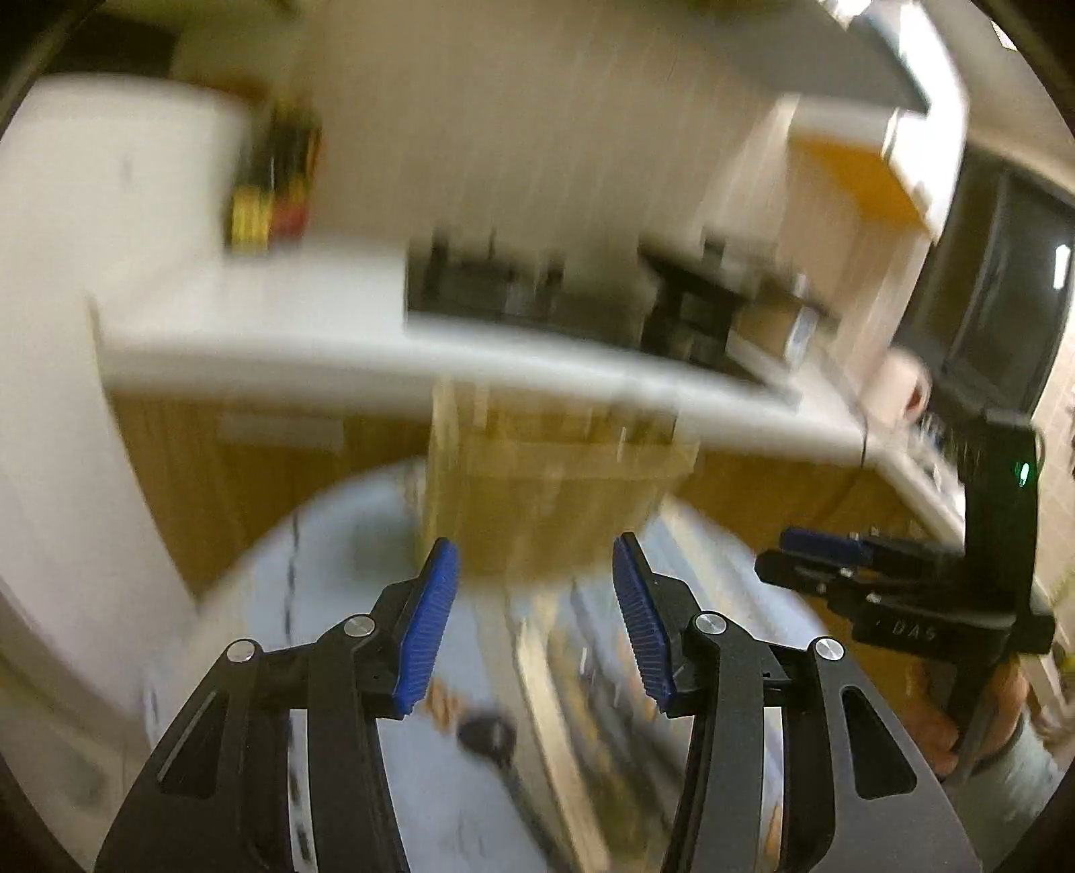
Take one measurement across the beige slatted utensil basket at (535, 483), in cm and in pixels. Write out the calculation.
Actual span ≈ 14.5 cm
Edge pixels: (549, 578), (568, 399)
Span in pixels = √((568 − 549)² + (578 − 399)²) = 180 px
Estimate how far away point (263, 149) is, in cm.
41.3
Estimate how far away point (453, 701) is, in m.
0.241
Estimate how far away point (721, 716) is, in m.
0.052
